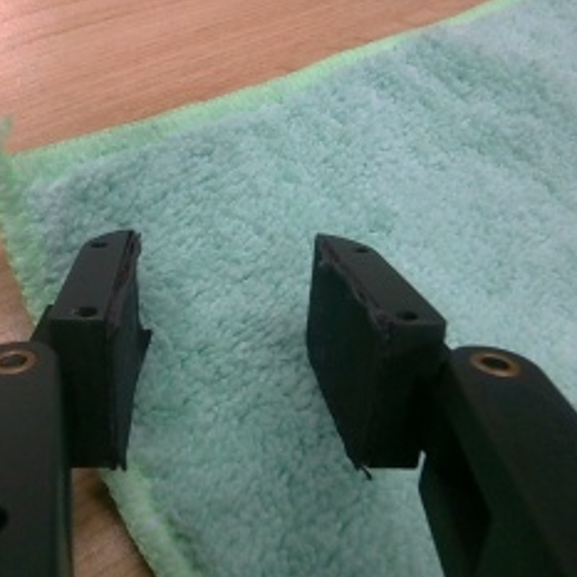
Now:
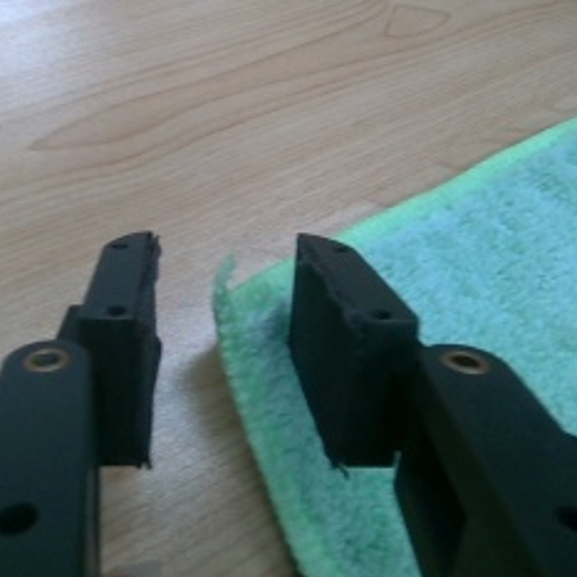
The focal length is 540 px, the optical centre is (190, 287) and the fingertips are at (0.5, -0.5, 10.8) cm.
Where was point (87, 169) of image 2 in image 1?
out of view
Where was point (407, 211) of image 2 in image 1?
[235, 102]
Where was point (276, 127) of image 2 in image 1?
[114, 32]
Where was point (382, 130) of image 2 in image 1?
[226, 36]
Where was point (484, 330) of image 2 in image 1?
[300, 213]
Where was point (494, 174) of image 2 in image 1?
[330, 72]
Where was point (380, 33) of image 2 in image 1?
out of view
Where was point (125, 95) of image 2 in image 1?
out of view
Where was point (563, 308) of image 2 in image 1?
[382, 192]
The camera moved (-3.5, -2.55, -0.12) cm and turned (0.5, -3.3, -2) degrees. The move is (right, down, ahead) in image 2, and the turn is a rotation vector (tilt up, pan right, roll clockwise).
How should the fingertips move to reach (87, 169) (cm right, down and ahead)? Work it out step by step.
In image 1: out of view, so can't triangulate
Depth by eye ≈ 13.9 cm
Right of the camera = (x − centre x) × depth ÷ focal length = (87 − 190) × 13.9 ÷ 540 = -2.7 cm
Down from the camera = (y − centre y) × depth ÷ focal length = (169 − 287) × 13.9 ÷ 540 = -3.0 cm
From the fingertips = (right, down, depth) − fingertips = (-2.7, -3.0, 13.9) − (0.5, -0.5, 10.8) = (-3.2, -2.5, 3.1) cm
Is that point where the fingertips would close? no
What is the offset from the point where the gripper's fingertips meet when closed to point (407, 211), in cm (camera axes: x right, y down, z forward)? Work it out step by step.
In image 1: (235, 102)
Lens distortion: small
Without the rotation = (235, 102) rotated by (-0.5, 3.3, 2) degrees = (273, 108)
Shift in x = 273 − 407 = -134 px
Pixels from centre = 273 − 190 = 83 px
Depth = (focal length × move right − pixels from centre × move ahead) ÷ shift = (540 × (-3.5) − 83 × (-0.12)) ÷ (-134) = (-1890 − (-9.96)) ÷ (-134) = -1880.04 ÷ (-134) = 14.0 cm
Right of the camera = (x − centre x) × depth ÷ focal length = (407 − 190) × 14.0 ÷ 540 = 5.6 cm
Down from the camera = (y − centre y) × depth ÷ focal length = (211 − 287) × 14.0 ÷ 540 = -2.0 cm
From the fingertips = (right, down, depth) − fingertips = (5.6, -2.0, 14.0) − (0.5, -0.5, 10.8) = (5.1, -1.5, 3.2) cm
Is that point where the fingertips would close? no
